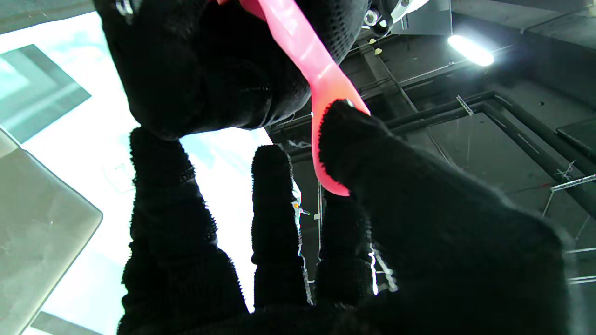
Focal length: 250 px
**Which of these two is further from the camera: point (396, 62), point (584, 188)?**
point (396, 62)

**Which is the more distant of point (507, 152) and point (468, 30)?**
point (468, 30)

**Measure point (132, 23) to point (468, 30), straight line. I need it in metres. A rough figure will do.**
4.9

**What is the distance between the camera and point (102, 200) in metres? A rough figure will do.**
0.5

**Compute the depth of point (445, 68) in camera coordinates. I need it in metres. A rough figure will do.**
3.5

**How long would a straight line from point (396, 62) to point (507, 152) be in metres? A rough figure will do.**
2.0

